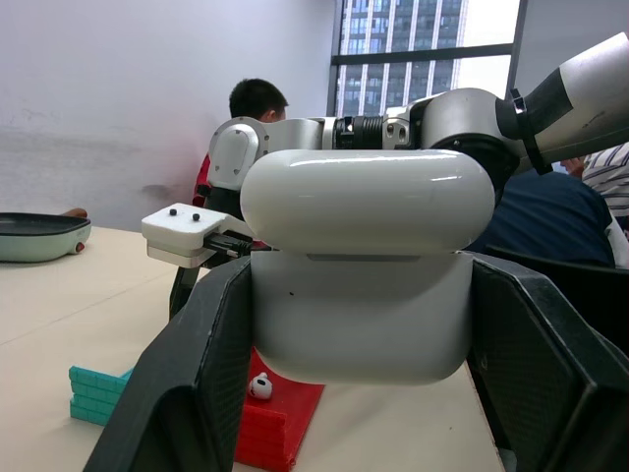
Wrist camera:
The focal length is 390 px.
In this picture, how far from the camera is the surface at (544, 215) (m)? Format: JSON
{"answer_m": 1.013}

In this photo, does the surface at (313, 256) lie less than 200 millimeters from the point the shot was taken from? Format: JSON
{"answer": true}

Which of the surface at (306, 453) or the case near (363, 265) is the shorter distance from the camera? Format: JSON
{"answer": "case near (363, 265)"}

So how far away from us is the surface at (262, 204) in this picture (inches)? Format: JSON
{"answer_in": 3.0}

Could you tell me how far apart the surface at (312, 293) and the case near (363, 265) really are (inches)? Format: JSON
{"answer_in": 0.5}

